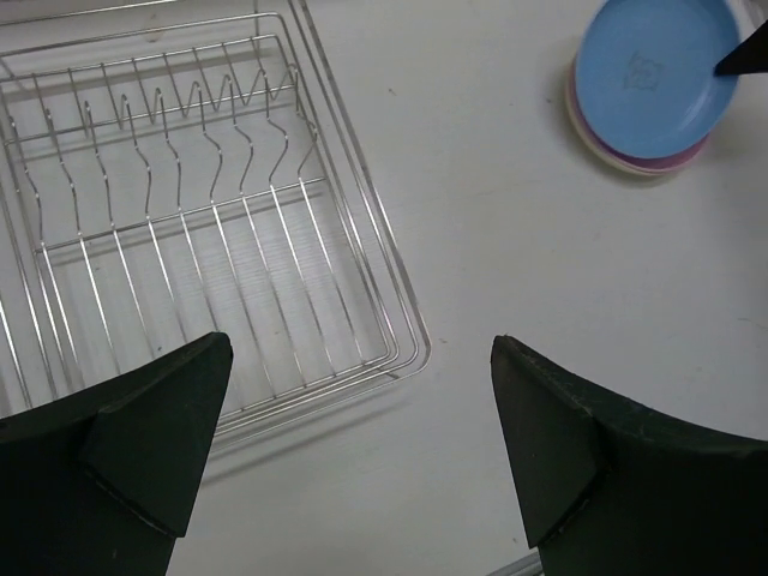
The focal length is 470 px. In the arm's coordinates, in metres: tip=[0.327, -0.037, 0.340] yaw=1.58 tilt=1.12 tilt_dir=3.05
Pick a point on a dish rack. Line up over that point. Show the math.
Dish rack: pixel (190, 197)
Going straight down, the gripper lands at: (302, 381)
Offset right in the picture ≈ -0.120 m
Offset up in the picture ≈ 0.180 m
Picture right, in the arm's axes = (cos(yaw), sin(yaw)) = (cos(1.58), sin(1.58)) = (-0.009, 1.000)
Picture up, in the arm's axes = (-sin(yaw), cos(yaw)) = (-1.000, -0.009)
Move = offset right × picture right + offset up × picture up = -0.120 × (-0.009, 1.000) + 0.180 × (-1.000, -0.009) = (-0.179, -0.122) m
Goal = tip + move = (0.327, -0.037) + (-0.179, -0.122) = (0.148, -0.159) m
Distance to move = √((-0.179)² + (-0.122)²) = 0.217 m
Lined up to begin with (within 0.02 m)? 0.217 ≥ 0.02, so no
